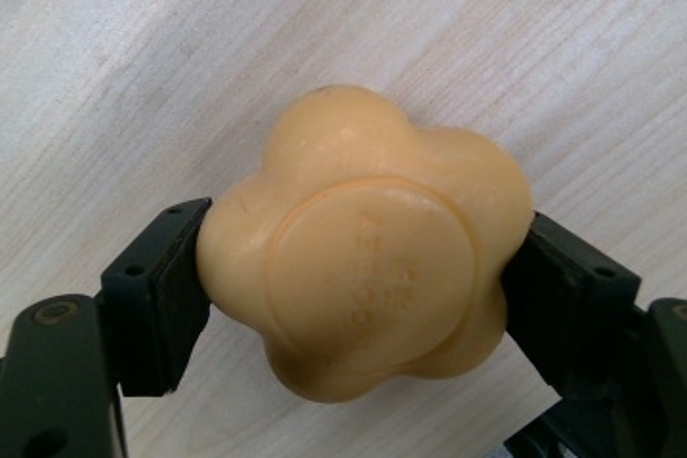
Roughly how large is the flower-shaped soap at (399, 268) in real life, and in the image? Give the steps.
Physical size ≈ 6.3 cm
Opposite edges: (222, 197), (503, 311)
Size in pixels = √((503 - 222)² + (311 - 197)²) = 303 px
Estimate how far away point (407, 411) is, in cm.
13.0
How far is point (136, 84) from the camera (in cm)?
10.5
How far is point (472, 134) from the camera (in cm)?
7.9
